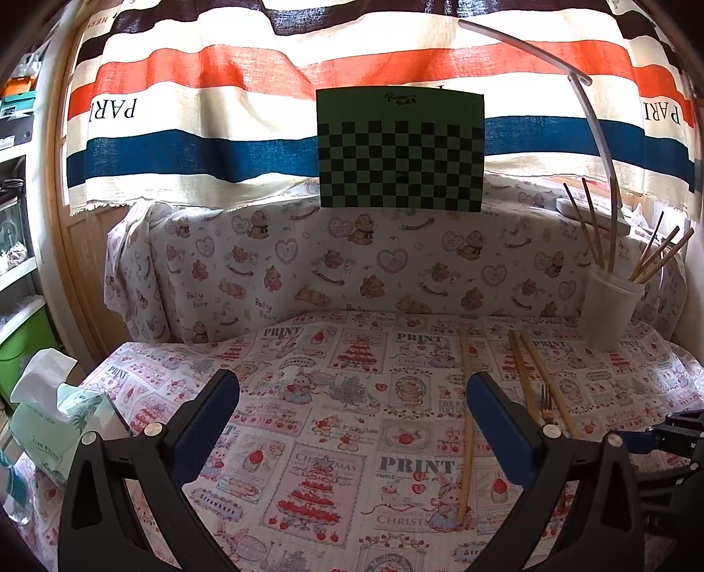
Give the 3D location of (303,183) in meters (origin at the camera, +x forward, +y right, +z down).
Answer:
(0.348, -0.064, -0.152)

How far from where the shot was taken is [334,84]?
272 millimetres

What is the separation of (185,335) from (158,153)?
11.11 inches

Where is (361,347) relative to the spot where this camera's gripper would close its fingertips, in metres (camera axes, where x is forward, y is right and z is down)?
(0.160, 0.012, 0.023)

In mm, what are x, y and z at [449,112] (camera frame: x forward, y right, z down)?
(210, 98, -179)

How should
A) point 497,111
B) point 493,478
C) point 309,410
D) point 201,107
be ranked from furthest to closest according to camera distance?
1. point 497,111
2. point 201,107
3. point 309,410
4. point 493,478

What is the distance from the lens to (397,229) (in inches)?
11.72

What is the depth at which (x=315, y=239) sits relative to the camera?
31.5 centimetres

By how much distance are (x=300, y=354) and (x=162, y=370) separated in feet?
0.568

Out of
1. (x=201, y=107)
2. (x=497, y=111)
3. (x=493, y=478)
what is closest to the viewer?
(x=493, y=478)

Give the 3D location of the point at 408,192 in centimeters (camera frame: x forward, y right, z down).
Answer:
(25.9, 5.9, -10.4)

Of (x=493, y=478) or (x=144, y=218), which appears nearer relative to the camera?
(x=493, y=478)

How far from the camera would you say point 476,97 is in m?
0.196

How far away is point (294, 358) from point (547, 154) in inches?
18.99

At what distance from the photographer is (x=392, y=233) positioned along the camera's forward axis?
0.300 m

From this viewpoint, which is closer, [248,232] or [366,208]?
[366,208]

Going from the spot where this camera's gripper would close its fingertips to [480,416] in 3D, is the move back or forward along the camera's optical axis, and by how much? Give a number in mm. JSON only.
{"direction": "back", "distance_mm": 42}

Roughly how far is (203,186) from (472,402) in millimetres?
362

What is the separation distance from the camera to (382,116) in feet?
0.731

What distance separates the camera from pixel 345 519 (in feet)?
0.401

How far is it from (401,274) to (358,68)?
0.279 meters

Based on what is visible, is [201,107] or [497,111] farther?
[497,111]

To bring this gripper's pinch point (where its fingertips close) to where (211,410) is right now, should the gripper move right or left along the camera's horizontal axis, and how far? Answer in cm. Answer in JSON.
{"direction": "left", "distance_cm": 4.8}

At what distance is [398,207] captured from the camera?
0.268m

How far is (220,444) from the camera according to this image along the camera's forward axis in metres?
0.174

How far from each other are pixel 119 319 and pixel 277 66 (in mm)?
578

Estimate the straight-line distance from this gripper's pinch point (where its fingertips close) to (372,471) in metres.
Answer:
0.092
